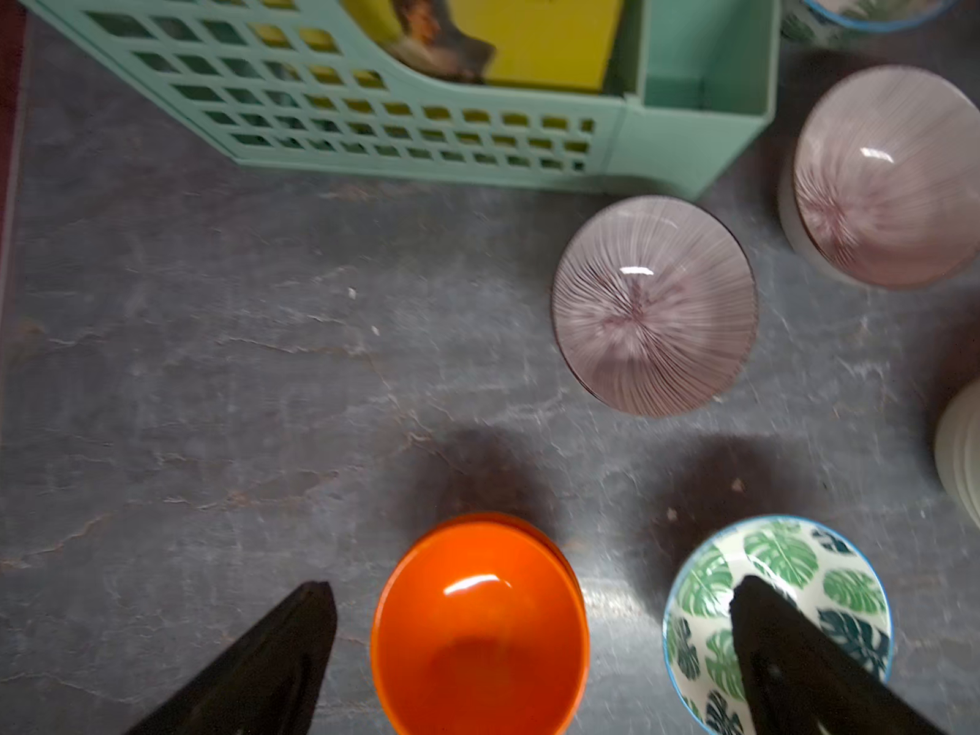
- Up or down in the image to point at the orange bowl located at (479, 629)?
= down
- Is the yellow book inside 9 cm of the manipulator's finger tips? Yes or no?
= No
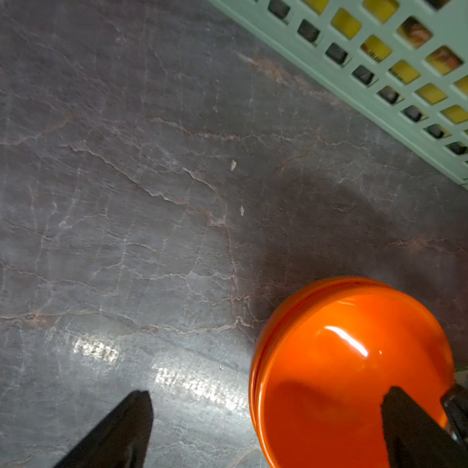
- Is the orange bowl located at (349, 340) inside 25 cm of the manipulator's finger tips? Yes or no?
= Yes
